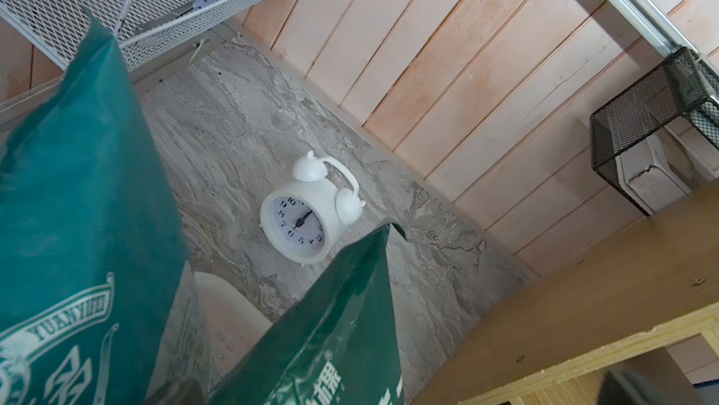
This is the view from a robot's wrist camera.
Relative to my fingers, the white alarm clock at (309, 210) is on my left.
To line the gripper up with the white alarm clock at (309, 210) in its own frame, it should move 96 millimeters to the left and 162 millimeters down.
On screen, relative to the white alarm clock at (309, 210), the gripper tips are lower.
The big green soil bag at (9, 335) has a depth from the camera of 100 millimeters.
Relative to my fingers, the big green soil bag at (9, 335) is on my left.
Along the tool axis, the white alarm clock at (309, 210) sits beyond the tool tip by 298 millimeters.
